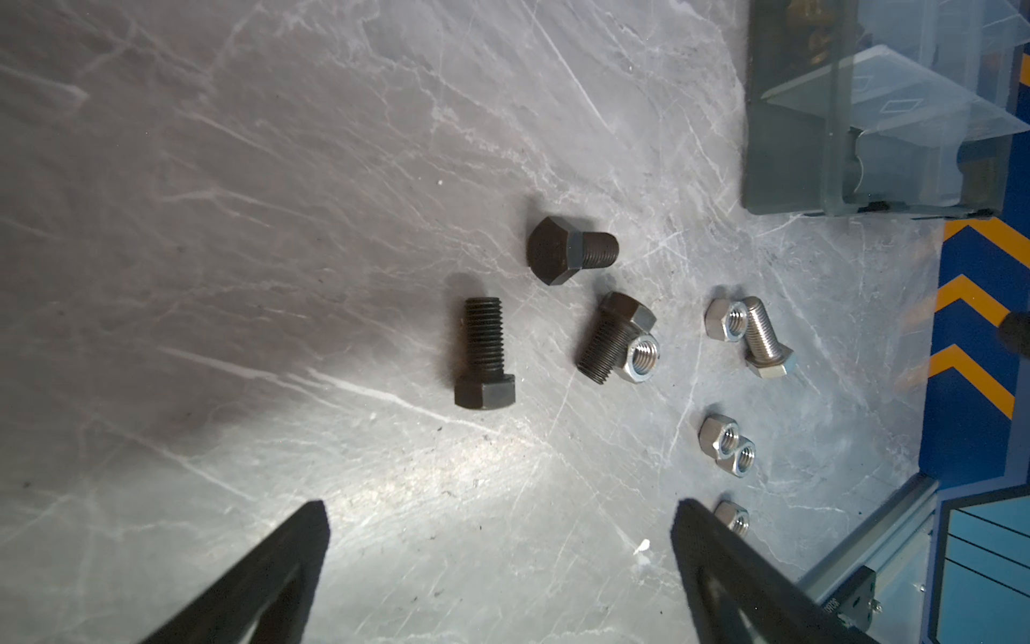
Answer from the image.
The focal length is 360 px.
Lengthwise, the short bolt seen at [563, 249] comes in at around 37 mm.
